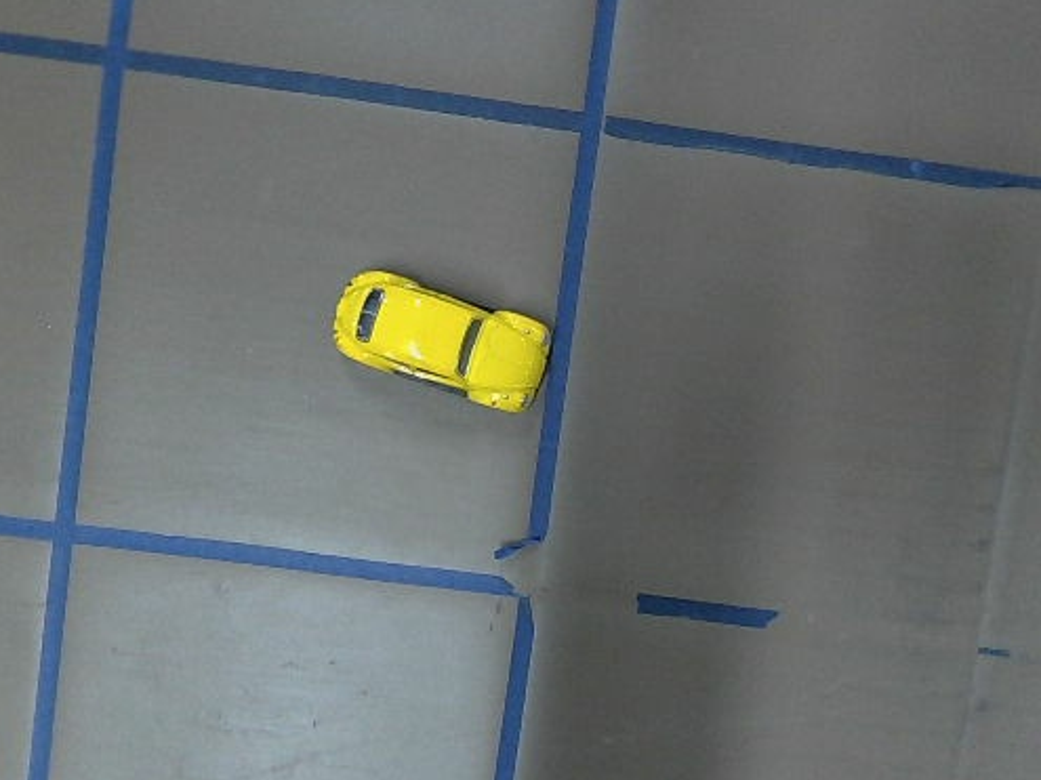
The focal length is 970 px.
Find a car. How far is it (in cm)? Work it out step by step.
Location: (400, 326)
Opposite edges: (339, 305), (543, 373)
Span in pixels = sqrt((543 - 339)^2 + (373 - 305)^2) = 215 px
Physical span: about 10.5 cm
Distance = focal length * physical span / span in pixels = 970 * 10.5 / 215 = 47.4 cm
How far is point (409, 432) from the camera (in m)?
0.505
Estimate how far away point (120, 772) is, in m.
0.510
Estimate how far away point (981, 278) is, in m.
0.506
